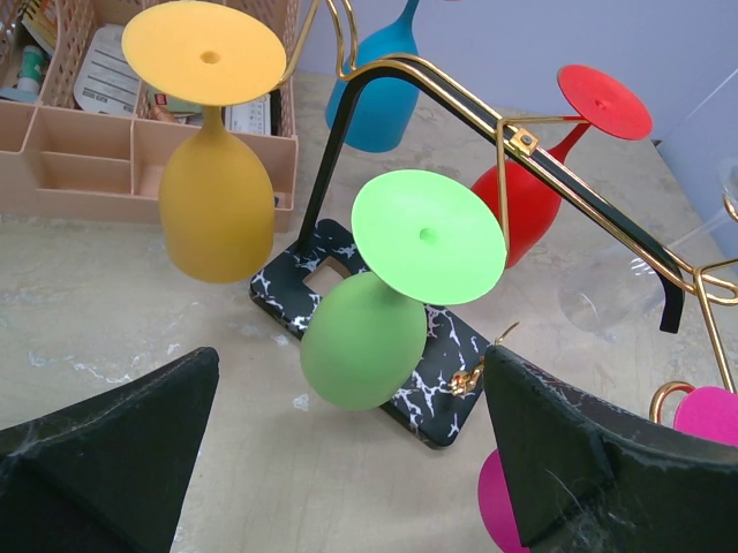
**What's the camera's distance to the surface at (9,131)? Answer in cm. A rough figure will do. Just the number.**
41

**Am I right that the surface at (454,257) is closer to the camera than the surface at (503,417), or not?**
No

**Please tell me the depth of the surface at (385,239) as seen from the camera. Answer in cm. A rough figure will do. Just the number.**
20

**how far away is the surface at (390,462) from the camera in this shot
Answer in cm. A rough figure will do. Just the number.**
43

